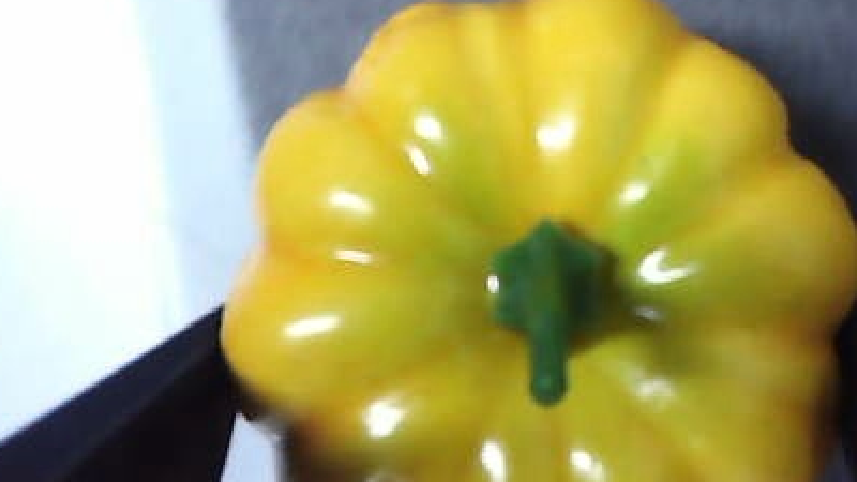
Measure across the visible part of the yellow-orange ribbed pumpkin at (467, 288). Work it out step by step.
True span: about 6.7 cm
Edges: (256, 253), (831, 350)
Span in pixels = sqrt((831 - 256)^2 + (350 - 253)^2) = 583 px
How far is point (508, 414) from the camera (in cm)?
10.5
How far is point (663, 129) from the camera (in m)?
0.11
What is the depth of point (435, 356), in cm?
10.6
